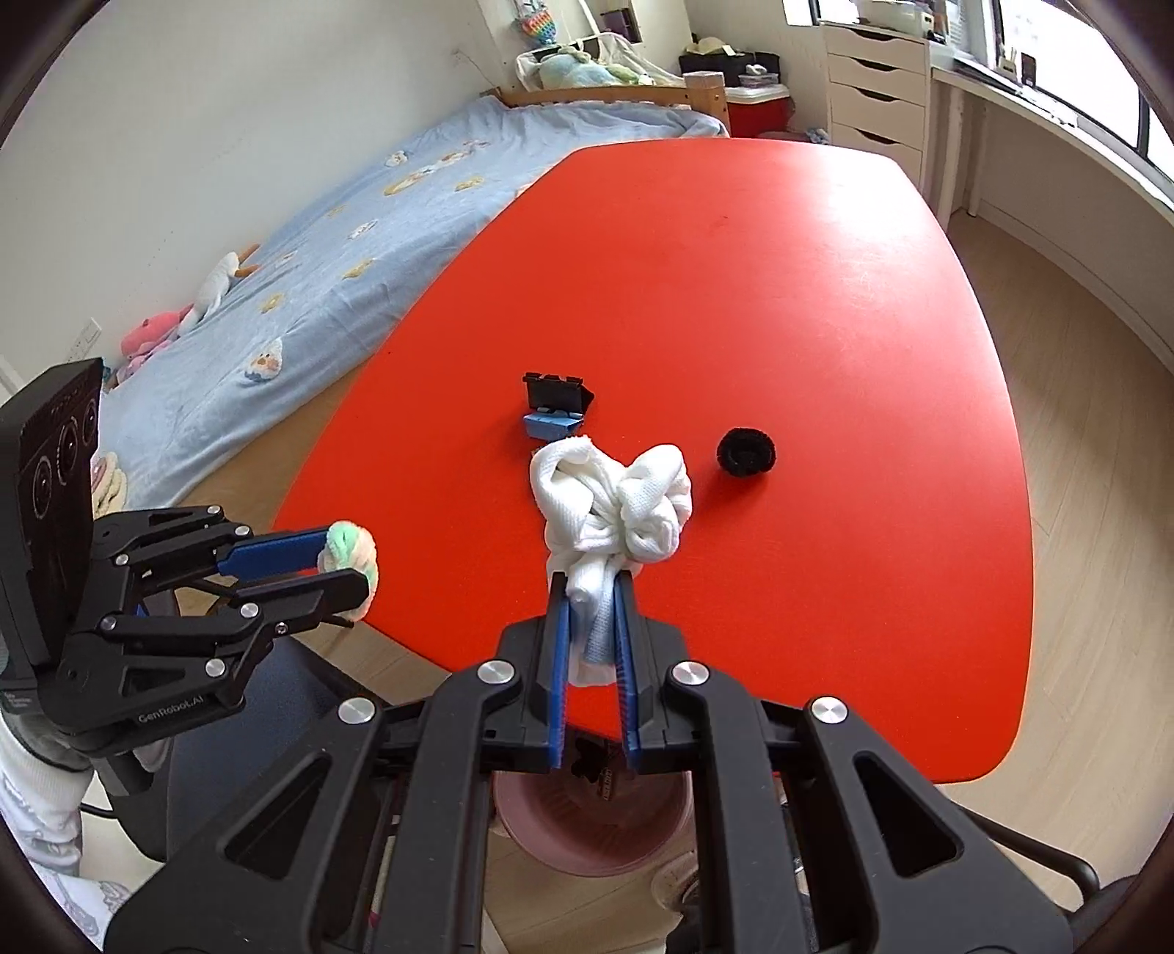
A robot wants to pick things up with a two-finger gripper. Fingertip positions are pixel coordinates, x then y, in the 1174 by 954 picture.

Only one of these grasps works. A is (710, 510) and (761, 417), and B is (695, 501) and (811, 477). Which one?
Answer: A

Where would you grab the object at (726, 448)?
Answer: [[688, 474], [799, 448]]

